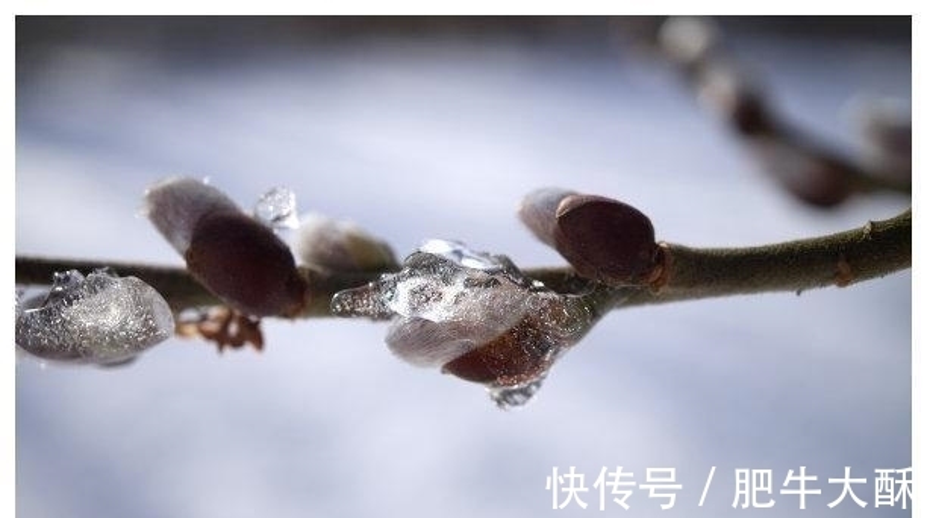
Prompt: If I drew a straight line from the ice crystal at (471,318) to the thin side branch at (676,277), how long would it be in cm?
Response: approximately 1.6 cm

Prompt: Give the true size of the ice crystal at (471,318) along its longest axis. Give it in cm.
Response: approximately 1.8 cm

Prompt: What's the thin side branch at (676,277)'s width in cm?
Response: approximately 0.5 cm

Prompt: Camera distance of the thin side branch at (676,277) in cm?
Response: approximately 10.7 cm

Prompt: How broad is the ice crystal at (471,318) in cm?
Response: approximately 0.9 cm

